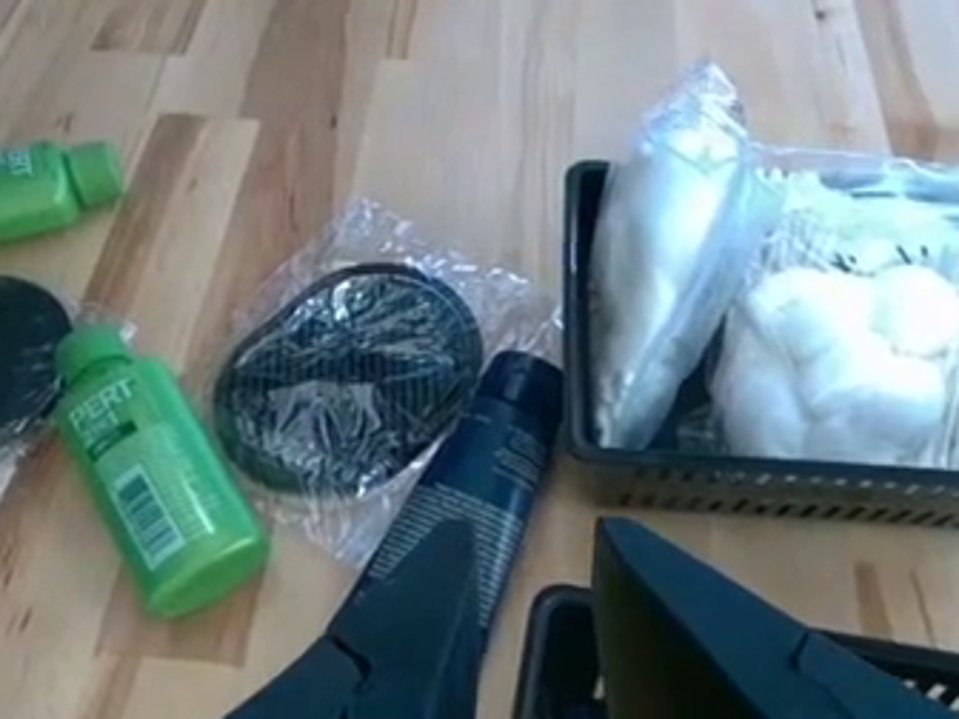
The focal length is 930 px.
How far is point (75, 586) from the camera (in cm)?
27.5
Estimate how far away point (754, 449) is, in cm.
27.3
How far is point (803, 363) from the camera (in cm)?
26.5
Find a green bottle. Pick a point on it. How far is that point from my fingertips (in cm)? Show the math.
Where the fingertips would meet: at (550, 548), depth ~ 10.9 cm
Green bottle: at (172, 506), depth ~ 26.2 cm
Forward = object depth - fingertip depth = 26.2 - 10.9 = 15.3 cm
Right of the fingertips ~ -9.2 cm
Down from the fingertips ~ 1.4 cm
Total distance = sqrt(forward**2 + right**2 + down**2) = sqrt(15.3**2 + (-9.2)**2 + 1.4**2) = 17.9 cm
